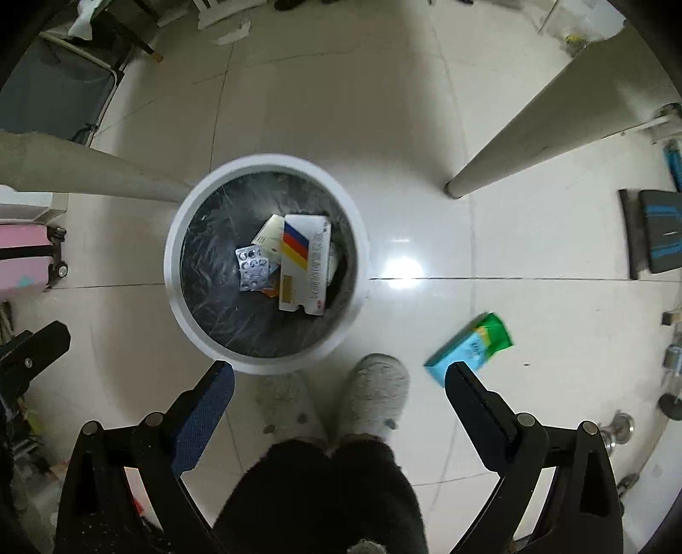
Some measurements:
nearer the camera? the green packet located at (x=469, y=347) or the bin located at (x=181, y=273)
=> the bin
How far does the camera sit from the surface at (x=165, y=334)?
=> 54.7 cm
Q: distance between the bin located at (x=181, y=273) and the green packet located at (x=469, y=347)?
=> 51.8 cm
Which object, the surface at (x=284, y=440) or the surface at (x=173, y=332), has more distance to the camera?
=> the surface at (x=173, y=332)
From where this photo was taken, how far away is the surface at (x=296, y=414)?
=> 47.2 cm
What depth would a depth sensor at the camera report for the surface at (x=313, y=398)?
=> 53.8 cm
I want to know how far the surface at (x=544, y=194) is from the camera.
=> 45.0 cm
Tell me the distance from the viewpoint to the surface at (x=265, y=408).
=> 49.1 cm
